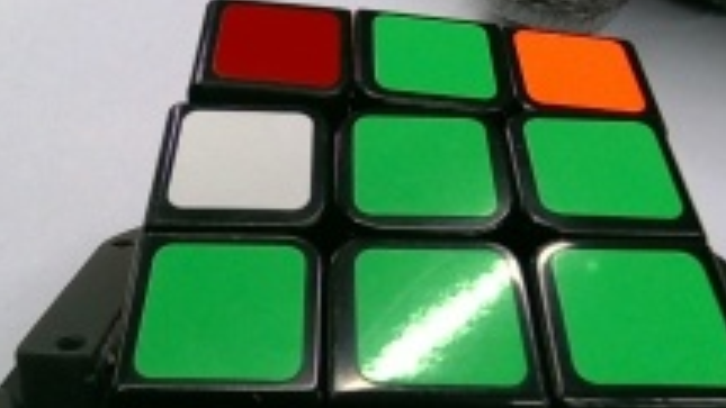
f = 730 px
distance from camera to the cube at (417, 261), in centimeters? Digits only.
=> 7.4
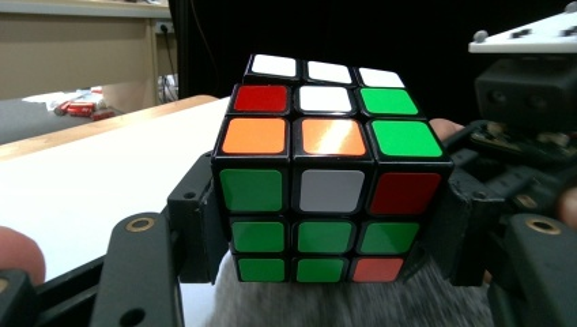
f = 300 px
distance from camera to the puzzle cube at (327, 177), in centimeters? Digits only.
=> 8.0
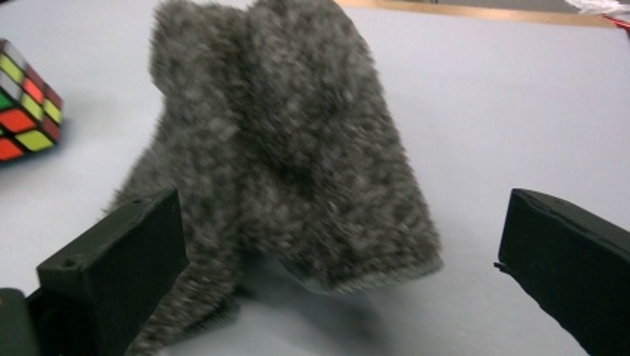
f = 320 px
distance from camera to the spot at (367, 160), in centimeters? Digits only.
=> 11.6
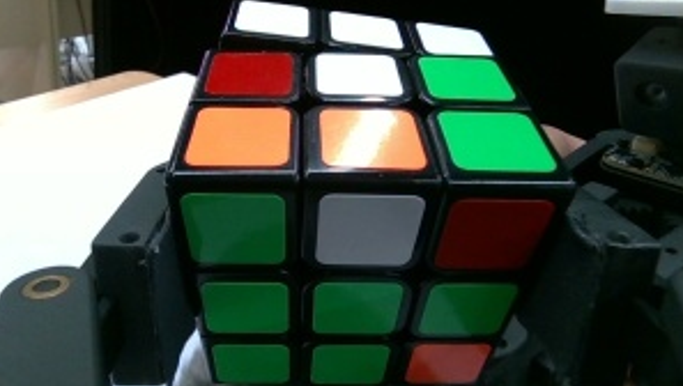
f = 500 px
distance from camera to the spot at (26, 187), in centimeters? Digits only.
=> 34.1
